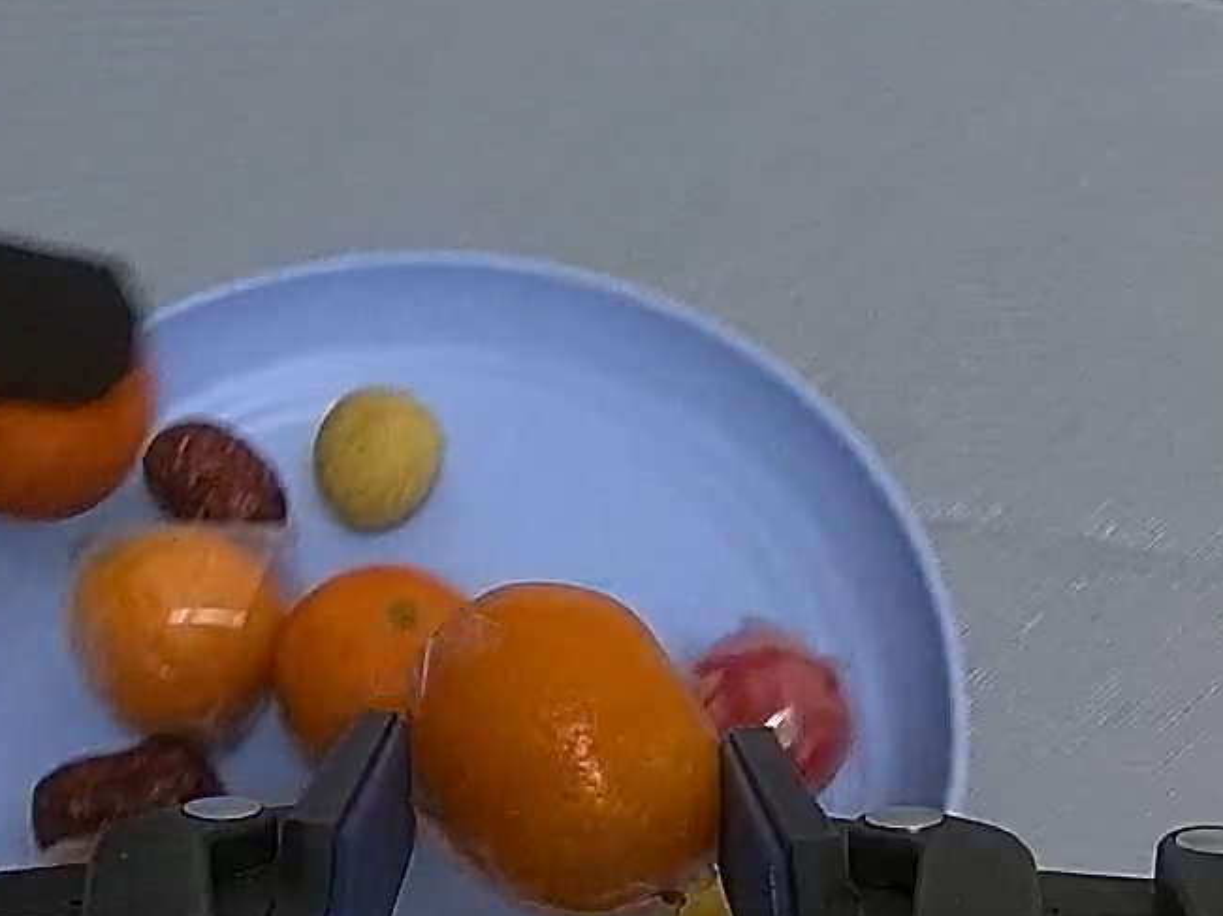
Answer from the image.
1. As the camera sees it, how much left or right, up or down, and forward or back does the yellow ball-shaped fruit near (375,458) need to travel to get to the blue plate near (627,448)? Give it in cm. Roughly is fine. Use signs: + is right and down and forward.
[5, 0, 1]
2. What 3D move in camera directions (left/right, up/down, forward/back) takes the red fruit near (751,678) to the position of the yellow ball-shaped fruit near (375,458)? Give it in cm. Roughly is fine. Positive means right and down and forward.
[-7, -3, 5]
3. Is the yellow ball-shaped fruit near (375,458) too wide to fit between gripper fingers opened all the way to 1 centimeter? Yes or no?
yes
